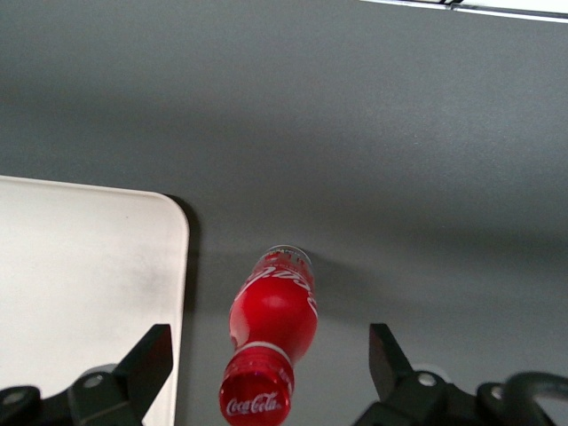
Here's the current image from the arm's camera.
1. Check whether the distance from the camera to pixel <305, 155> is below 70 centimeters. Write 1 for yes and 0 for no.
1
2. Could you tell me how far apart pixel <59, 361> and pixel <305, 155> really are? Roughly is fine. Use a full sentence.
A string stretched from pixel <59, 361> to pixel <305, 155> would measure 30 centimeters.
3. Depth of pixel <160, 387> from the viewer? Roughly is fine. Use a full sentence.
The distance between the lens and pixel <160, 387> is 13 centimeters.
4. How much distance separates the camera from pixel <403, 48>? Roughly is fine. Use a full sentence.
Seen from the camera, pixel <403, 48> lies at a depth of 29 centimeters.
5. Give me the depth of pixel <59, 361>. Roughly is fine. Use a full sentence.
In this image, the depth of pixel <59, 361> is roughly 32 centimeters.
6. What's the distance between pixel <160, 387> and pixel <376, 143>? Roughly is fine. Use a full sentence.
The estimated distance from pixel <376, 143> to pixel <160, 387> is 24 centimeters.
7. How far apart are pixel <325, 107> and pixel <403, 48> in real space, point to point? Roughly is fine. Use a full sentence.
The Euclidean distance from pixel <325, 107> to pixel <403, 48> measures 8 centimeters.
